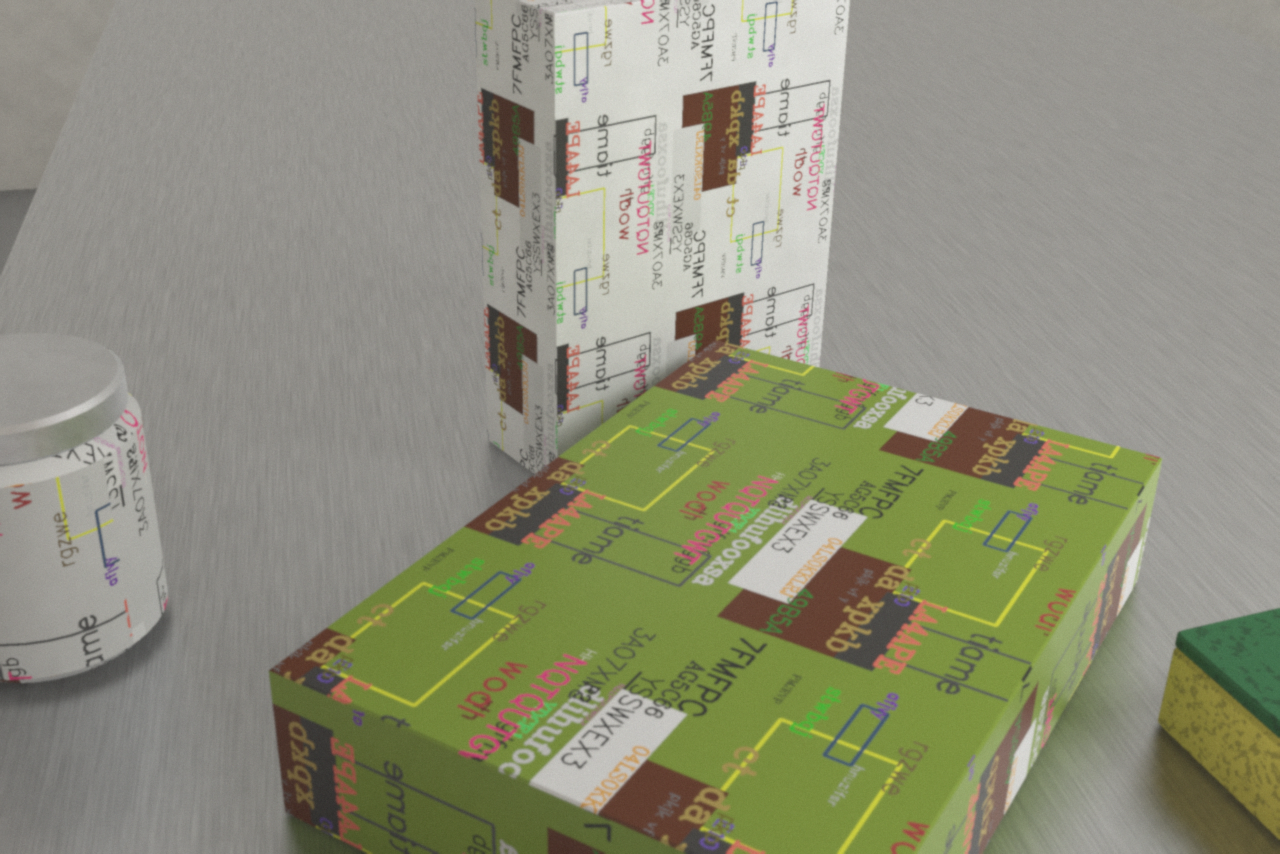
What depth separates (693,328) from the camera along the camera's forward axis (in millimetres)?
701

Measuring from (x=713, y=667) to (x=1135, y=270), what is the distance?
564 millimetres

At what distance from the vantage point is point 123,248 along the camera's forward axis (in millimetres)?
938

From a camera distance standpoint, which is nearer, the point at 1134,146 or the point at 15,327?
the point at 15,327

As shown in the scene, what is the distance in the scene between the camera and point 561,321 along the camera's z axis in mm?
652

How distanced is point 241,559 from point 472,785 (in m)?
0.229

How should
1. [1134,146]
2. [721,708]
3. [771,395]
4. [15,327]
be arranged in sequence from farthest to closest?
[1134,146], [15,327], [771,395], [721,708]

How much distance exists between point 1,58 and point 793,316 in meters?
2.777

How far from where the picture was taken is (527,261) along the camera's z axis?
656mm

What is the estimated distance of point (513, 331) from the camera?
68.2 centimetres

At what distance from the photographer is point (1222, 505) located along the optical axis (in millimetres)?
691

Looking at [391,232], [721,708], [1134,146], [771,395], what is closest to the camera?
[721,708]

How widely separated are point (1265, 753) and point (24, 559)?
42.3 centimetres

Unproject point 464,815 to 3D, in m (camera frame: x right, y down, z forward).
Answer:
(-0.052, 0.115, 0.453)

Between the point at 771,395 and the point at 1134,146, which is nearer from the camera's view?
the point at 771,395

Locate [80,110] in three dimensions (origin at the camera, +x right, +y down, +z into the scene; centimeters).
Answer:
(-43.3, -24.5, 118.7)

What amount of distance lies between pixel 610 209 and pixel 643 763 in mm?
278

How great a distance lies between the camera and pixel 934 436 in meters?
0.618

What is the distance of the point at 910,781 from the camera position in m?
0.435

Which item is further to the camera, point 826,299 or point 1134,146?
point 1134,146

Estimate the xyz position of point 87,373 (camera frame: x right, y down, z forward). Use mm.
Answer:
(-198, -19, 550)

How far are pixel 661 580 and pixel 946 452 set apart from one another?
148 millimetres

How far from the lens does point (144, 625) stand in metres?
0.577
